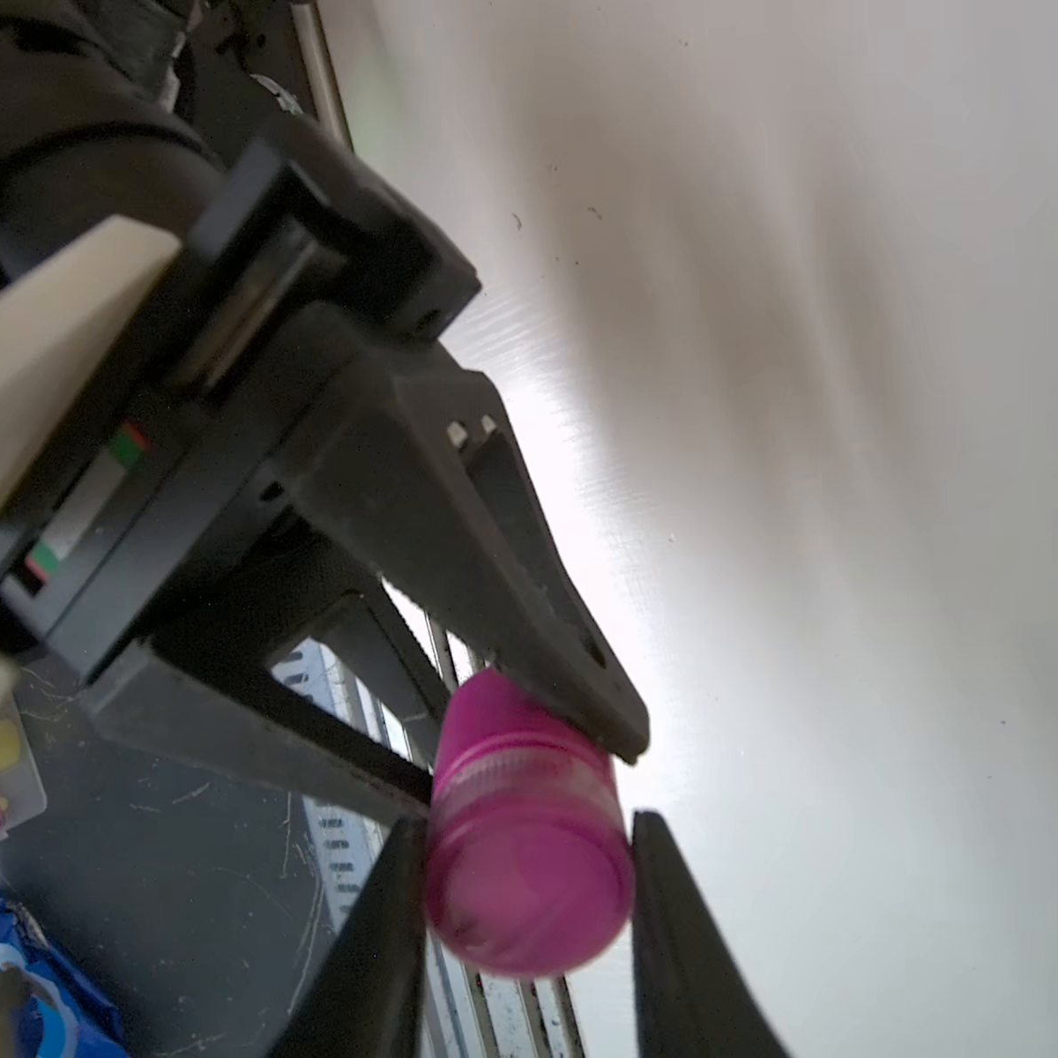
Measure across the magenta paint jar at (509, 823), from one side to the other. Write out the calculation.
True size ≈ 2.9 cm
Edges: (430, 819), (624, 830)
Apparent size = √((624 - 430)² + (830 - 819)²) = 194 px
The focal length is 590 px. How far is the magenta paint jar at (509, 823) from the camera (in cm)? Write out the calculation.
Depth = focal length · true size / apparent size = 590 · 2.9 / 194 = 8.8 cm
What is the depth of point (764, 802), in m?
0.233
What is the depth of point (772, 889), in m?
0.234
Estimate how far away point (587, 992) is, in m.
0.270
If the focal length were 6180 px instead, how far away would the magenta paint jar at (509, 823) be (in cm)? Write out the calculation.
Depth = focal length · true size / apparent size = 6180 · 2.9 / 194 = 92.4 cm
